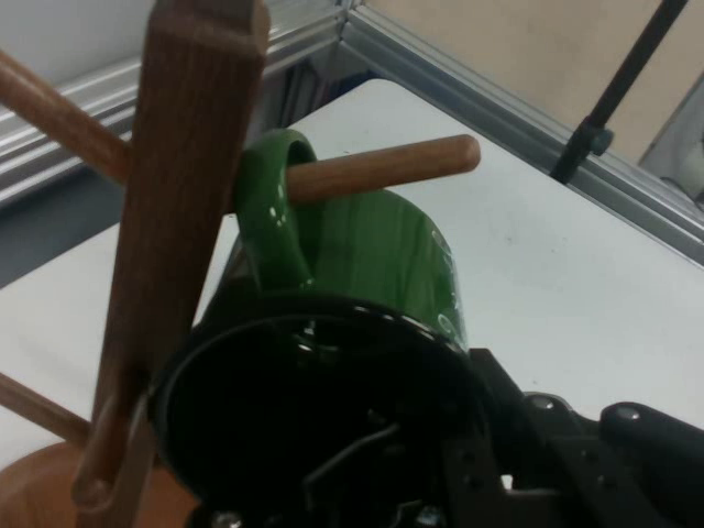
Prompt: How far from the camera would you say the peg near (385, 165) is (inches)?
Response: About 5.4 in

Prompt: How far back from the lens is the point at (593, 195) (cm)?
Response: About 91.9 cm

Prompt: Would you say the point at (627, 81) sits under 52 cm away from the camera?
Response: No

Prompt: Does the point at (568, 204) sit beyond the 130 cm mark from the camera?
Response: No

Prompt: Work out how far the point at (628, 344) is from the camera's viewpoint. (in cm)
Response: About 60.5 cm

